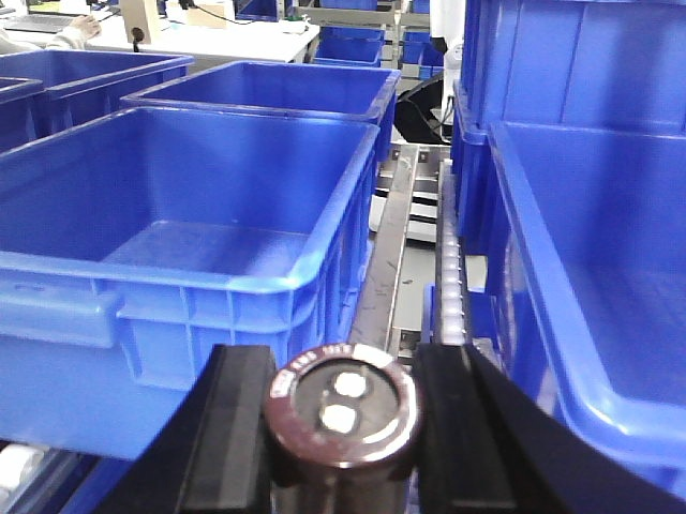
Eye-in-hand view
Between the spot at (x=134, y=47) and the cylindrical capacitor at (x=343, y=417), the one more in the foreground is the cylindrical capacitor at (x=343, y=417).
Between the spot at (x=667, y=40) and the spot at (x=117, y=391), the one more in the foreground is the spot at (x=117, y=391).
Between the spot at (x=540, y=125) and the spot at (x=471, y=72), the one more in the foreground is the spot at (x=540, y=125).
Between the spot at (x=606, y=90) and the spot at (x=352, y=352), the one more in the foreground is the spot at (x=352, y=352).
